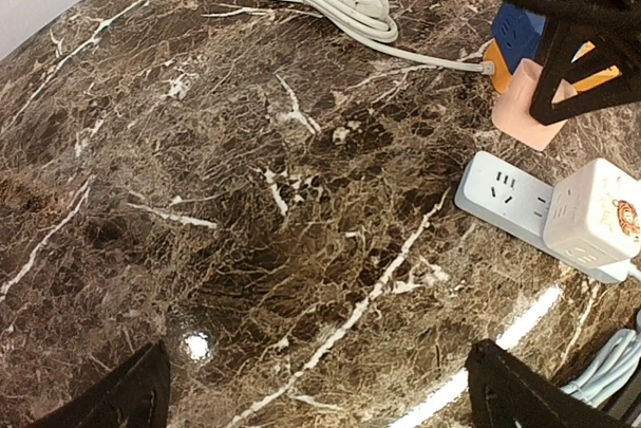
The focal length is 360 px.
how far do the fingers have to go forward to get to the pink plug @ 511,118 Estimated 13.2 centimetres.
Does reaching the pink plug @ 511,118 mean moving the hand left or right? It's right for the pink plug @ 511,118.
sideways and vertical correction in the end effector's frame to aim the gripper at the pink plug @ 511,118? It's 11.7 centimetres right and 3.9 centimetres up in the gripper's frame.
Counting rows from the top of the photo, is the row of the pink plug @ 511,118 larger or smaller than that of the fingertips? The row number is smaller for the pink plug @ 511,118.
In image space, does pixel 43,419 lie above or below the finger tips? In the picture, pixel 43,419 is below the finger tips.
